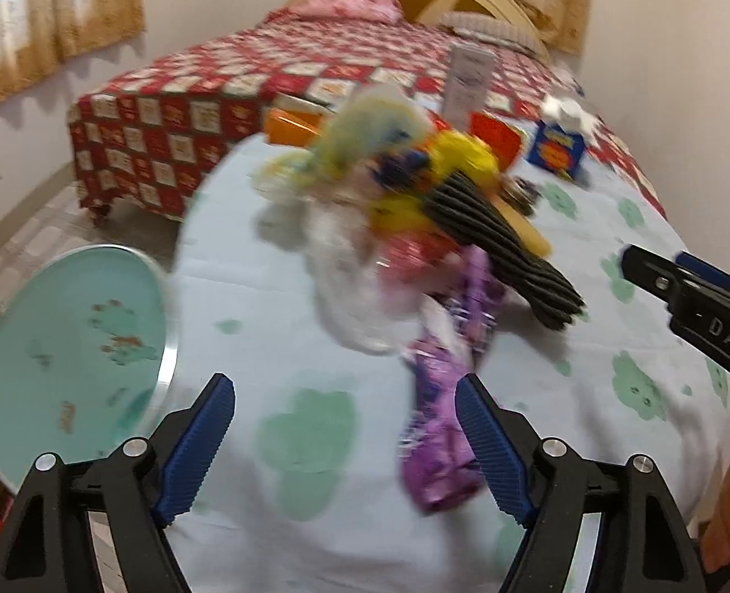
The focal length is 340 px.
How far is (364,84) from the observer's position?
550mm

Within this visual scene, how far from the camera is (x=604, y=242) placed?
0.968 ft

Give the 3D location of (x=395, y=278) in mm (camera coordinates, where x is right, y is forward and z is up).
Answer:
(19, 218, 11)

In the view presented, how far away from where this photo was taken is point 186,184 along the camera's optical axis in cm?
79.7

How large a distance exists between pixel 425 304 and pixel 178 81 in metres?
0.807

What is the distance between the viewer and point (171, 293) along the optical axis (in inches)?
8.16

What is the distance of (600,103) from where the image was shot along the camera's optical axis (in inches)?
67.59

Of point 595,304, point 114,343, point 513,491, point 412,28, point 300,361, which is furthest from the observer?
point 412,28

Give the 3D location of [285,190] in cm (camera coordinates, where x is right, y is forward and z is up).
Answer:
(-5.3, 22.4, 7.3)

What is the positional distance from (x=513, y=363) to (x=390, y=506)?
116 millimetres

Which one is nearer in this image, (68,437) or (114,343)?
(68,437)

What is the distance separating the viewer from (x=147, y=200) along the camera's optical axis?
898 mm

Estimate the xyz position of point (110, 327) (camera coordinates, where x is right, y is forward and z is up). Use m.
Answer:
(-0.274, 0.298, -0.036)

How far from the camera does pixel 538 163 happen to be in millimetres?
387

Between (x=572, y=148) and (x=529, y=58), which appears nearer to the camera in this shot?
(x=572, y=148)

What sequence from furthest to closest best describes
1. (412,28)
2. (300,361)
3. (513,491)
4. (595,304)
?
(412,28)
(595,304)
(300,361)
(513,491)

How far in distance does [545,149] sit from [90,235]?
154.0cm

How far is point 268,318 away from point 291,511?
0.360 feet

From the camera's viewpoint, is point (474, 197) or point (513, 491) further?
point (474, 197)

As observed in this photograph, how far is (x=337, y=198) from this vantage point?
8.44 inches

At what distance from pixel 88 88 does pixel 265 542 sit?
7.511 ft

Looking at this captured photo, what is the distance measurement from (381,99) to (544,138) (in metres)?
0.282

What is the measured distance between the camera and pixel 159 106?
0.629 m
